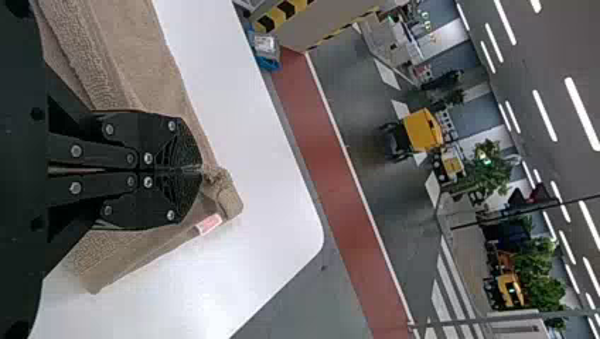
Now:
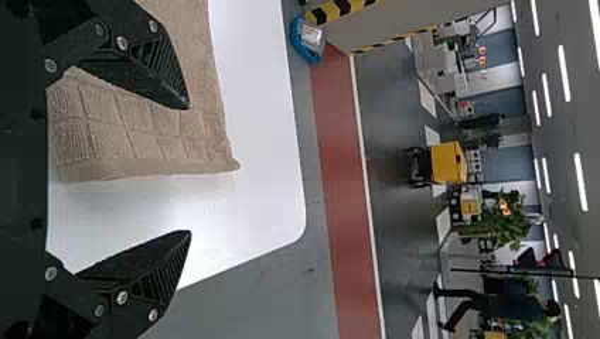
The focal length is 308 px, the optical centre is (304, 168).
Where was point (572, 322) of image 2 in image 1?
[570, 245]
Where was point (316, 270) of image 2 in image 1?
[329, 266]
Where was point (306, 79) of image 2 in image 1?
[271, 87]
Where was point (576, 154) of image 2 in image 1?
[534, 91]
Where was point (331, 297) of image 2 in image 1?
[350, 287]
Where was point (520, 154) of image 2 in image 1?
[484, 103]
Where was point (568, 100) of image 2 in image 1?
[514, 44]
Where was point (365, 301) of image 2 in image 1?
[382, 281]
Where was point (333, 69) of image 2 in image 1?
[293, 71]
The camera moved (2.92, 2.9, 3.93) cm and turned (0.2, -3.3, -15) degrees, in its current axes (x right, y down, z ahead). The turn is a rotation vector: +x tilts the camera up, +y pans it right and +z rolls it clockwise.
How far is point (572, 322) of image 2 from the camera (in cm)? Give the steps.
Same point in image 1: (570, 245)
Lens distortion: small
Corrected for the turn = (570, 245) rotated by (-0.2, 3.3, 15) degrees = (571, 322)
Shift in x = 571 - 572 = -1 px, too small to triangulate
Estimated depth ≈ 932.0 cm
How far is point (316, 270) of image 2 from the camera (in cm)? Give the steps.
Same point in image 1: (329, 266)
Lens distortion: small
Corrected for the turn = (329, 266) rotated by (-0.2, 3.3, 15) degrees = (320, 273)
Shift in x = 320 - 316 = 4 px, too small to triangulate
Estimated depth ≈ 199.8 cm
